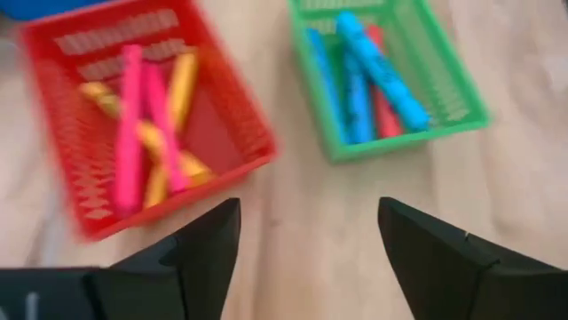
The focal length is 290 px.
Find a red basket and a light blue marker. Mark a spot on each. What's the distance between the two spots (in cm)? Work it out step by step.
Red basket: pixel (75, 40), depth ≈ 19.9 cm
Light blue marker: pixel (361, 119), depth ≈ 22.4 cm
Offset in the image plane ≈ 21.2 cm
Depth offset = 22.4 − 19.9 = 2.5 cm
Total distance = √(offset in the image plane² + depth offset²) = √(21.2² + 2.5²) = 21.3 cm
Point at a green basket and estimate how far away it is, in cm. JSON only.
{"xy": [421, 52], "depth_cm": 23.2}
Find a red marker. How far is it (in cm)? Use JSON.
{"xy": [389, 129], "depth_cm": 22.4}
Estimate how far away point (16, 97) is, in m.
0.222
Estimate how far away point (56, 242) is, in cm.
18.9
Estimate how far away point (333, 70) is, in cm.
26.5
